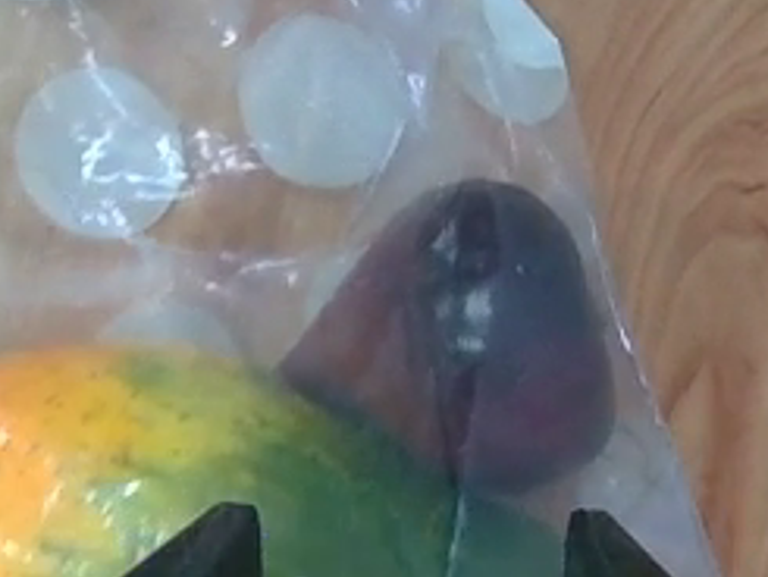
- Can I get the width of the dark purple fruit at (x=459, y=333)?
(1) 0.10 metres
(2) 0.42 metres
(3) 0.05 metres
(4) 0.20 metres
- 3
